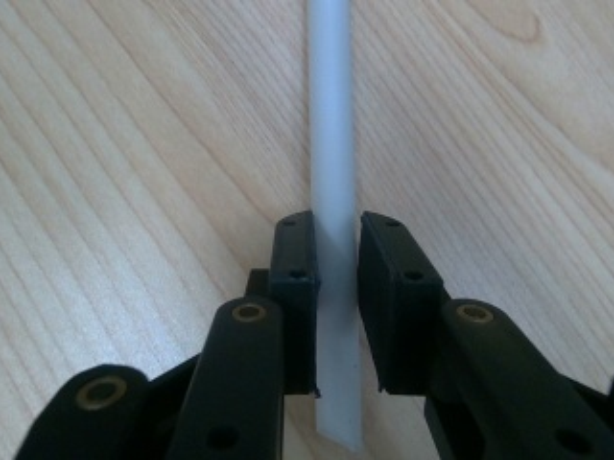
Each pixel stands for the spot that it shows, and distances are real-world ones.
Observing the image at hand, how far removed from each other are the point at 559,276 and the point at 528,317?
0.01 metres

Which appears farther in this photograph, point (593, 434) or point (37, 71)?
point (37, 71)

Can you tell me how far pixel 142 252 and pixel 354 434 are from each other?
6.8 centimetres

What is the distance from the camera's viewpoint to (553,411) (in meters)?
0.05

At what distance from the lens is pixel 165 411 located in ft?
0.21

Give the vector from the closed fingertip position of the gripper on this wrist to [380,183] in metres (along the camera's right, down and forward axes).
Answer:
(0.015, -0.020, 0.005)

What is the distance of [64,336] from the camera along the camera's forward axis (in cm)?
10.4

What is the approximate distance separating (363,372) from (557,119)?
3.73 inches

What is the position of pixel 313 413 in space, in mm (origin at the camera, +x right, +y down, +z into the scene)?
(1, 40, 92)

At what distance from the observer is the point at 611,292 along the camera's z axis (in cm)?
12.3

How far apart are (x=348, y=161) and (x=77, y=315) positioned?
79 millimetres

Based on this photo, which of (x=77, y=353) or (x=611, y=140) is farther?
(x=611, y=140)

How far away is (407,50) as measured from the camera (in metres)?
0.12

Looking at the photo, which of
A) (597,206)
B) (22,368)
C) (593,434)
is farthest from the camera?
(597,206)

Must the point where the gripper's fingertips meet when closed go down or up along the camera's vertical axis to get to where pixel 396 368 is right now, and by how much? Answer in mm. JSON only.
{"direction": "down", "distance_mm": 20}

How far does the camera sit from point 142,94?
0.367 ft

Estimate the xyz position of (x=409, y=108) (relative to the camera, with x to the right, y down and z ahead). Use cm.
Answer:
(2.9, -3.5, 12.1)

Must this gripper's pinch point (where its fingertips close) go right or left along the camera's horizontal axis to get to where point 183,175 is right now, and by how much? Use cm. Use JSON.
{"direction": "left", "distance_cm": 3.9}

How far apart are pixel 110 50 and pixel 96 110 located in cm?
1.7

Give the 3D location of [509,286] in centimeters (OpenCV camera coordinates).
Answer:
(5.7, 1.6, 12.0)

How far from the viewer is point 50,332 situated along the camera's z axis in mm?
104

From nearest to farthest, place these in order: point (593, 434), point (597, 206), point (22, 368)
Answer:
point (593, 434), point (22, 368), point (597, 206)

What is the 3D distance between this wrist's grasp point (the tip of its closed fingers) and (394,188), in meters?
0.03

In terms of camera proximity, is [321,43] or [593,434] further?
[321,43]

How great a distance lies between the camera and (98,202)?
0.355ft

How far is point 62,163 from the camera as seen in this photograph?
0.11m
